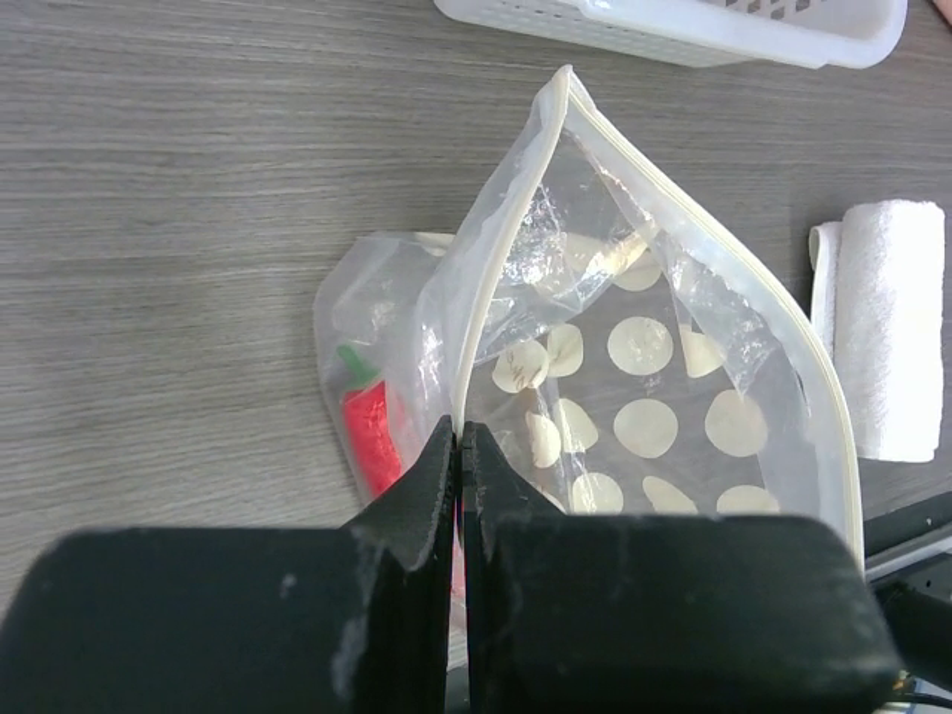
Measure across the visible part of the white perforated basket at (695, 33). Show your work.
Actual span ≈ 19.2 cm
Edge pixels: (525, 34), (900, 34)
Span in the image = 900 - 525 = 375 px
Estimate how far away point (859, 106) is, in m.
0.448
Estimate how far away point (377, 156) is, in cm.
29.3
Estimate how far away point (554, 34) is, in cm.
30.8
